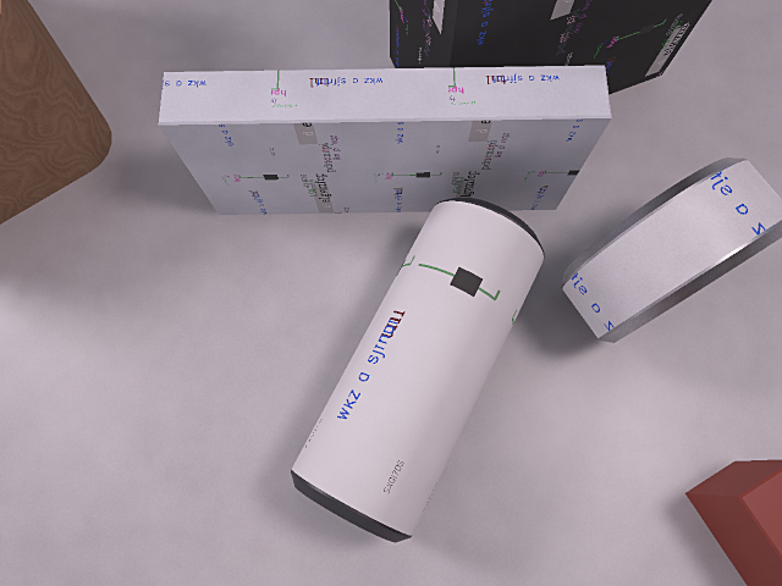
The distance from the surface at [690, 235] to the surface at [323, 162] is 14.1cm.
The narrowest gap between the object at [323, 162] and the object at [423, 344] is 0.9cm.
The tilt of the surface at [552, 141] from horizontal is 90°.
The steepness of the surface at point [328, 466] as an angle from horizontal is 28°.
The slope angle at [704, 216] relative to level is 7°.
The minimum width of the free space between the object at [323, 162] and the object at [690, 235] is 3.3cm.
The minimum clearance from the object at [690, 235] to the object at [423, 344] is 1.0cm.
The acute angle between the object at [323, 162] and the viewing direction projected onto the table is 90°.
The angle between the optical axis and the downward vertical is 16°.
